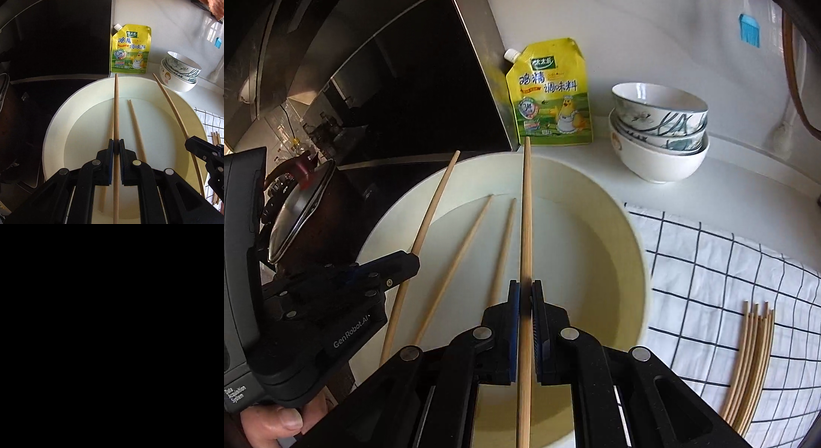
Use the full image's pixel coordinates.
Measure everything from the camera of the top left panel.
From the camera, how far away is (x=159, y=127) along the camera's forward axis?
0.210 meters

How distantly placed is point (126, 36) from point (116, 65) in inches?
4.09

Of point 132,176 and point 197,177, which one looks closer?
point 132,176

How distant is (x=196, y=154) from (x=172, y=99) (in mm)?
142

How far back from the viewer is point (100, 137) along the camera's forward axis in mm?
195

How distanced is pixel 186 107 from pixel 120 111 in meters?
0.146

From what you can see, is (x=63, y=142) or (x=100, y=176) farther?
(x=63, y=142)

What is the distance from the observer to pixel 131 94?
9.42 inches

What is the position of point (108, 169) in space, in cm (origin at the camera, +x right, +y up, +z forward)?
(-0.3, -4.4, 7.3)

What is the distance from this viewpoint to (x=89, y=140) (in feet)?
0.626

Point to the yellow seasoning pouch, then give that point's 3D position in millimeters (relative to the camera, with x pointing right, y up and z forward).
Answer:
(130, 50), at (56, 198, 293)

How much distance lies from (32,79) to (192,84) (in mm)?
570

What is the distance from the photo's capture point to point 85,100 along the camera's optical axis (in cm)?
20.7

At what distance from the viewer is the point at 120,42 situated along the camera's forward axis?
275 millimetres

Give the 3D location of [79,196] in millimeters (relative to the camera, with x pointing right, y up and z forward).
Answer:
(-19, -48, 43)

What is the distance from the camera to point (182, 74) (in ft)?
0.737

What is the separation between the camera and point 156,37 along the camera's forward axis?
0.838 feet

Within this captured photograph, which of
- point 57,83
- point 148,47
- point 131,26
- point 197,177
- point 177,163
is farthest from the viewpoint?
point 57,83
